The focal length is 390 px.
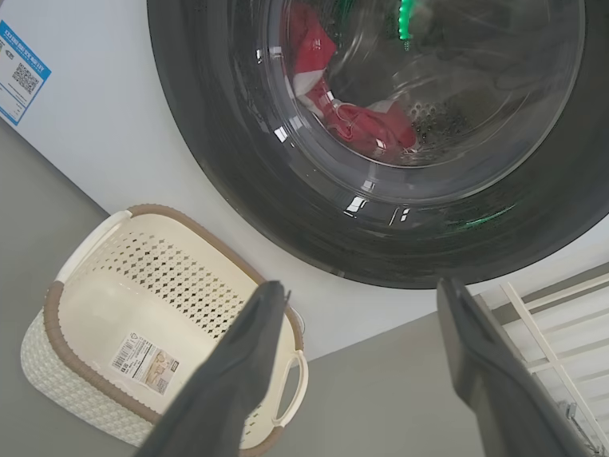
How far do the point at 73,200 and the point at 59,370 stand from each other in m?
0.280

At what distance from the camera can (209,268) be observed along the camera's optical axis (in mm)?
565

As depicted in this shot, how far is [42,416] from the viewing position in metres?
0.435

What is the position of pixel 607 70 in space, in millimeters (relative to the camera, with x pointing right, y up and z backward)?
(278, 148, -329)

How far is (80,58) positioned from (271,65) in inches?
9.07

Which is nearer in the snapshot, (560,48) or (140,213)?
(560,48)

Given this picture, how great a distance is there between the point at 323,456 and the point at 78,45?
0.738 m

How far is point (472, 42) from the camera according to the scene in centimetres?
42.4

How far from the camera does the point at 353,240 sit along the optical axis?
47.1 cm

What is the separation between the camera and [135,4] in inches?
17.59

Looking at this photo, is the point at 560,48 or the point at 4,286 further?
the point at 4,286

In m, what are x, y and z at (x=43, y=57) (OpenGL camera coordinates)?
(-0.309, 0.204, -0.515)

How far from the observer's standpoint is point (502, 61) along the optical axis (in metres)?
0.416

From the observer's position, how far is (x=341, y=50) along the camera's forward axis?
473 mm

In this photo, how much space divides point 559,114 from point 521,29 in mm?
98

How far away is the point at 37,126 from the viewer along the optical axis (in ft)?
1.826

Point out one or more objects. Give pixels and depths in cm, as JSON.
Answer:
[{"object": "basket", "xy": [49, 309], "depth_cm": 35.9}]
